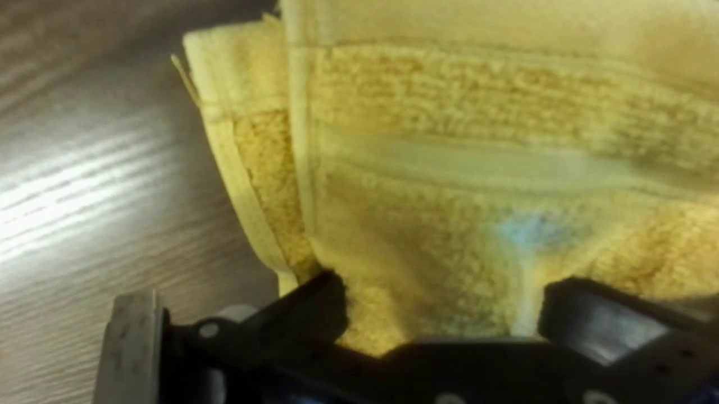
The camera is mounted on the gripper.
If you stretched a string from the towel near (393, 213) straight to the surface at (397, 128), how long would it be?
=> 2.4 centimeters
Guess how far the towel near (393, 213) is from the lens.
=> 11.6 centimeters
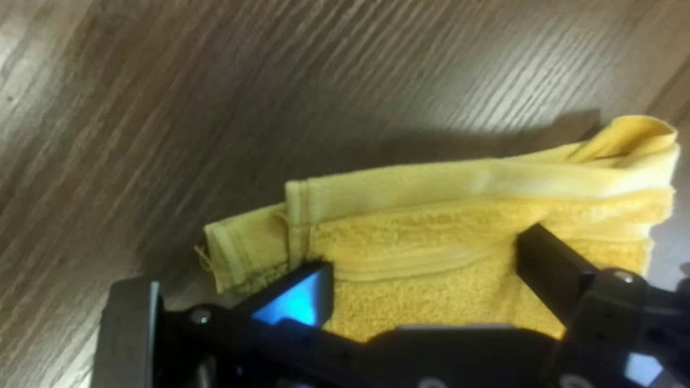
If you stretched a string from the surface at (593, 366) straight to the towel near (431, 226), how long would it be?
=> 6.4 centimeters
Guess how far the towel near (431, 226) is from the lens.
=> 13.3 centimeters
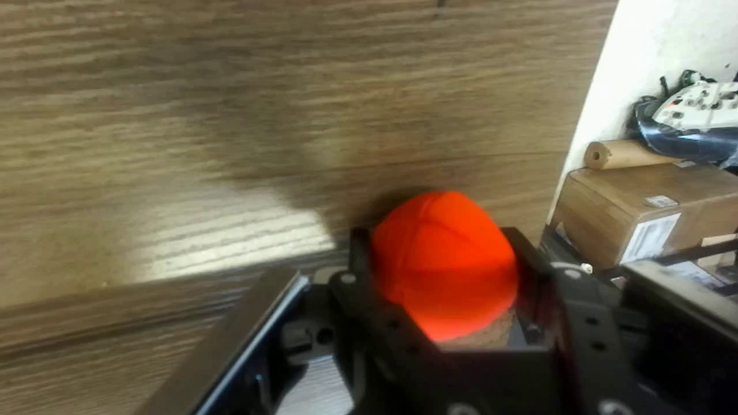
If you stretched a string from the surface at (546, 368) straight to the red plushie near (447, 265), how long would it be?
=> 4.9 centimeters
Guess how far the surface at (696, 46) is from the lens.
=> 115.5 centimeters
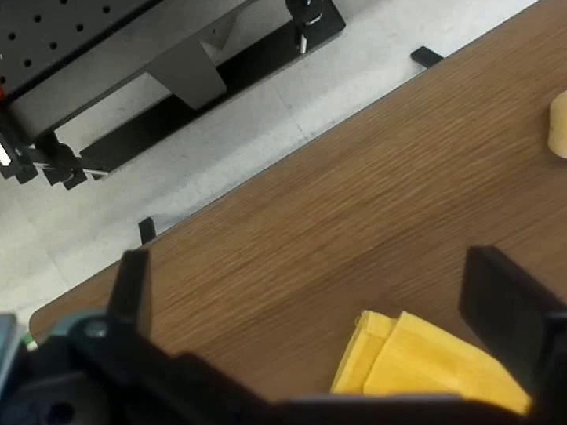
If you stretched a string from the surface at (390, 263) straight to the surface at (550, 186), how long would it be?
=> 14.5 centimeters
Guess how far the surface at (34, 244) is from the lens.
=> 123.9 centimeters
